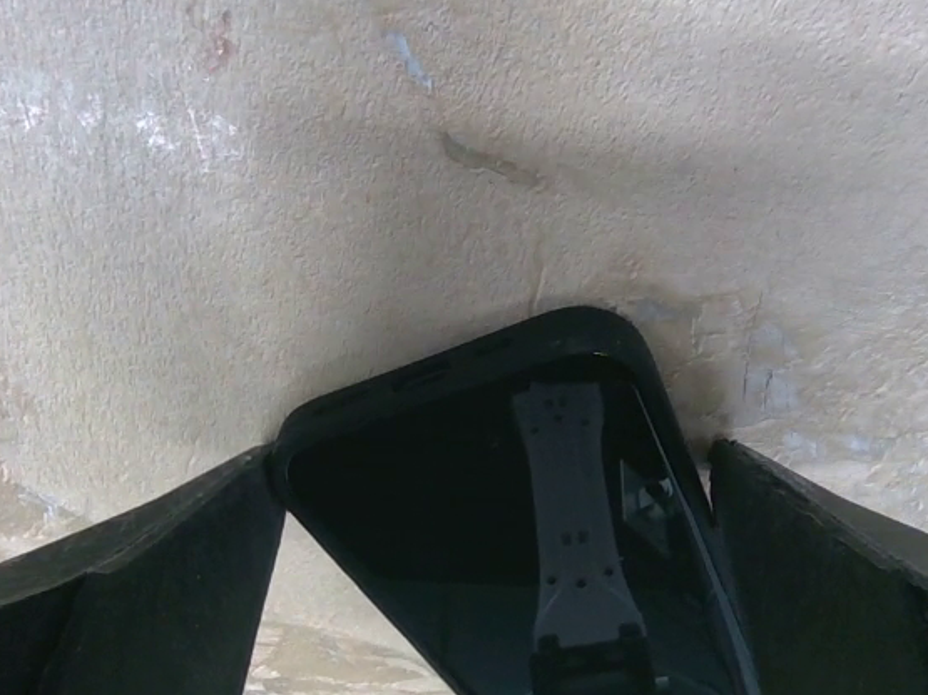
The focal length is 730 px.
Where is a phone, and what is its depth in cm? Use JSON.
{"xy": [487, 478], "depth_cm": 14.1}
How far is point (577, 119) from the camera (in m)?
0.11
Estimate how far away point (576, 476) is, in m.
0.14
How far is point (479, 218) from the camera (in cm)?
11.7
